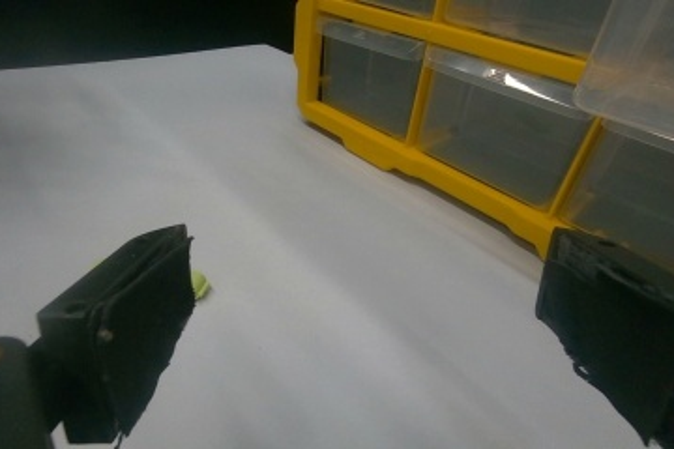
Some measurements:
Query: Would the right arm have the shorter reach to the box at 504,128, if arms stood at the photo's left and right edges?
A) yes
B) no
Result: A) yes
Query: Want the box at 504,128 closer to the image centre? Push it from which side, left or right?
A) right
B) left
Result: A) right
